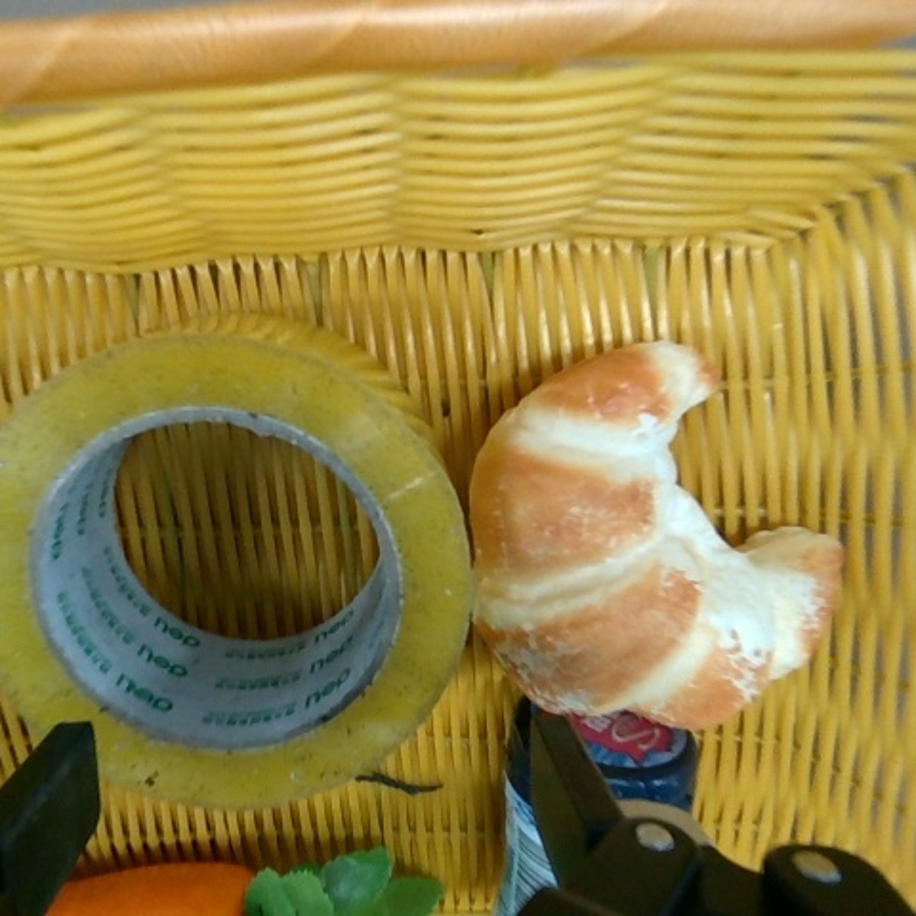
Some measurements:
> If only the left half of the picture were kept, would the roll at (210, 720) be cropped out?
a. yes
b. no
b
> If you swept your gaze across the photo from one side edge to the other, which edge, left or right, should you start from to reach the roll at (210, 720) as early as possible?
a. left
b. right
a
